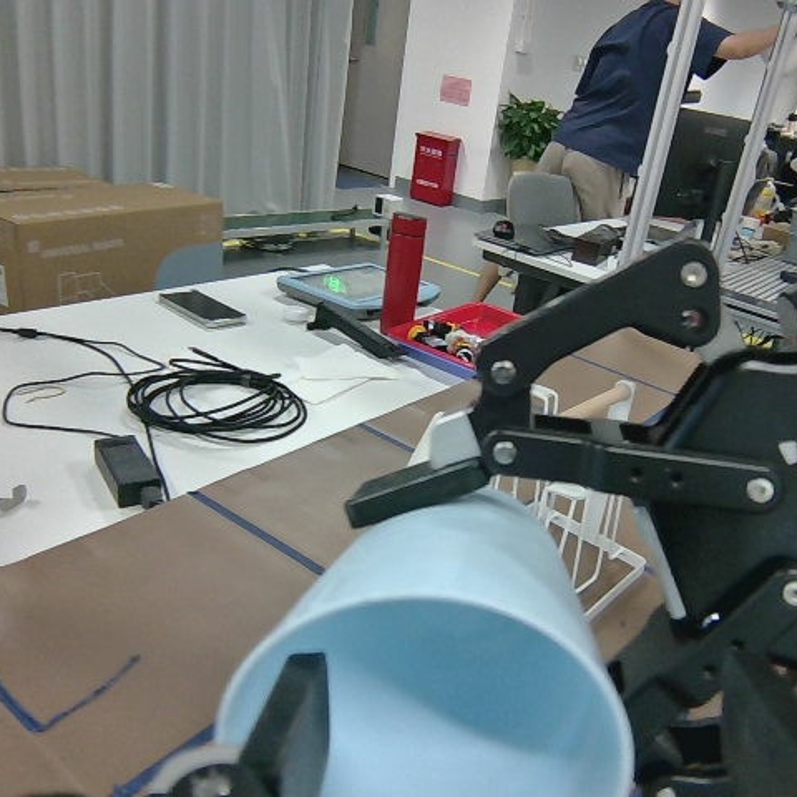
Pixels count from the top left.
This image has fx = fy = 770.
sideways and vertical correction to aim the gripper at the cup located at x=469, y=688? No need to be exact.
left 14 millimeters; down 12 millimeters

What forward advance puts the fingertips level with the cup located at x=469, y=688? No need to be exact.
20 millimeters

